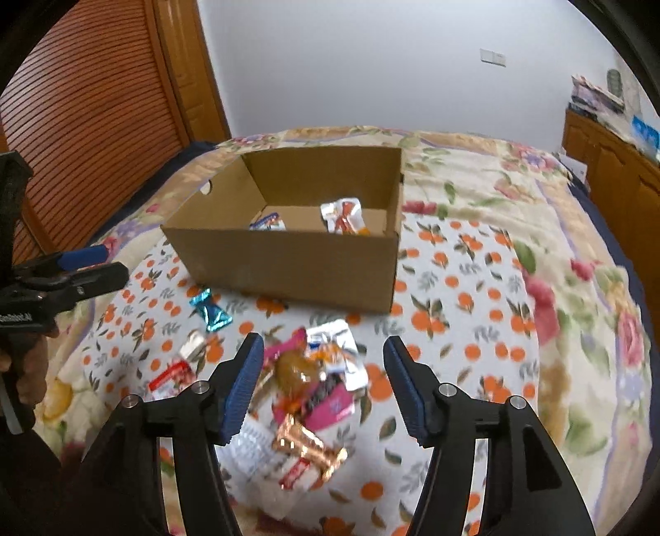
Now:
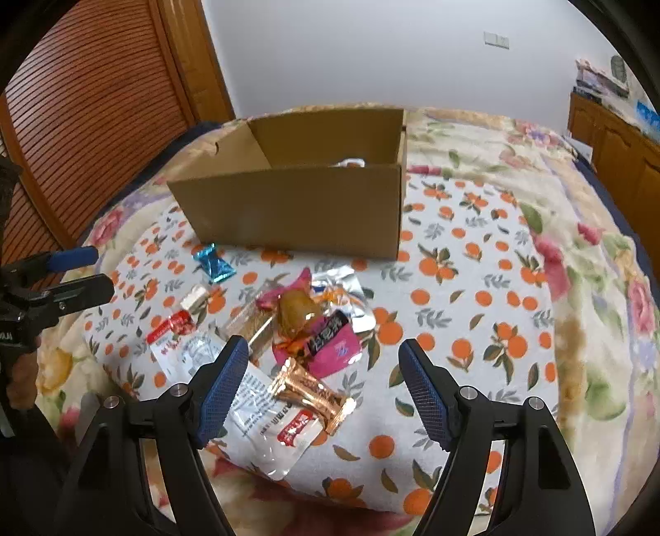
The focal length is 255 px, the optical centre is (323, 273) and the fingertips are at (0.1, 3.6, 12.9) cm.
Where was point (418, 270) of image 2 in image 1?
[410, 325]
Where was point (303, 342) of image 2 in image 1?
[300, 403]
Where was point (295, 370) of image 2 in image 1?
[293, 425]
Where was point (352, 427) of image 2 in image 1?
[346, 474]
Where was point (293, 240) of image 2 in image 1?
[288, 292]
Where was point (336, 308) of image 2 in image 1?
[331, 369]
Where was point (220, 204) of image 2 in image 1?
[214, 255]
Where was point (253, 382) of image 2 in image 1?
[254, 434]
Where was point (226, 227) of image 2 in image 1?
[221, 275]
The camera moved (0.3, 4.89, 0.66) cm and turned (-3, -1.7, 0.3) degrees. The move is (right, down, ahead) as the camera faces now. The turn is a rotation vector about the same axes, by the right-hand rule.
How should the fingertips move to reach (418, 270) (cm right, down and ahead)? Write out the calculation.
Same point in image 1: (410, 325)
Lens distortion: too large to triangulate
Estimated depth ≈ 28.0 cm
Right of the camera ≈ 11.0 cm
Down from the camera ≈ -0.3 cm
Offset = (right, down, depth) − fingertips = (11.0, -0.3, 28.0) − (0.1, 3.6, 12.9) = (10.9, -3.9, 15.1) cm
Would the fingertips close on that exact spot? no
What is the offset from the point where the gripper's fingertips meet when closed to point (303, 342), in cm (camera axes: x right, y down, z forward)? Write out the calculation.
Same point in image 1: (300, 403)
Lens distortion: too large to triangulate
Estimated depth ≈ 21.2 cm
Right of the camera ≈ -1.7 cm
Down from the camera ≈ 6.0 cm
Offset = (right, down, depth) − fingertips = (-1.7, 6.0, 21.2) − (0.1, 3.6, 12.9) = (-1.8, 2.4, 8.3) cm
Would the fingertips close on that exact spot? no
